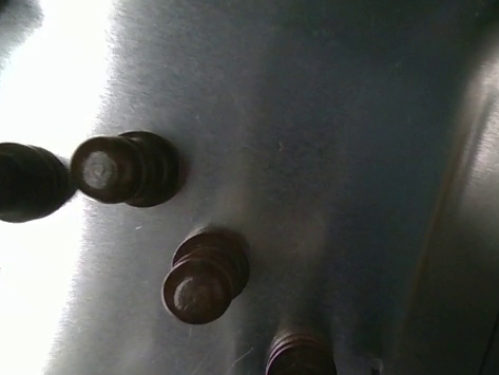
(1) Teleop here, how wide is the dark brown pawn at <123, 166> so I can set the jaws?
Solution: Around 1.1 centimeters, I'd say.
